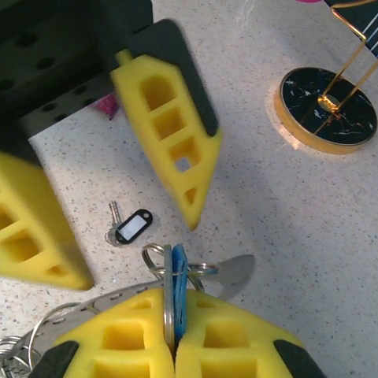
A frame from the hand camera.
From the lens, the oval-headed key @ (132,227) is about 329 millimeters away.
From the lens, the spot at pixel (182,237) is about 341 millimeters away.
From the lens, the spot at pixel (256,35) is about 551 millimeters away.
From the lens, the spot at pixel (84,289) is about 108 millimeters away.
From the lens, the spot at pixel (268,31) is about 565 millimeters away.
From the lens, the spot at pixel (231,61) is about 502 millimeters away.
